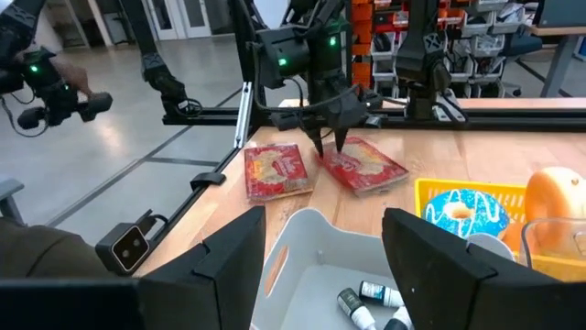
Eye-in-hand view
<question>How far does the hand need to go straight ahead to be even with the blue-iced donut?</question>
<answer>18.1cm</answer>
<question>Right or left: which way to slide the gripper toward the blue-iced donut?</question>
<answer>right</answer>
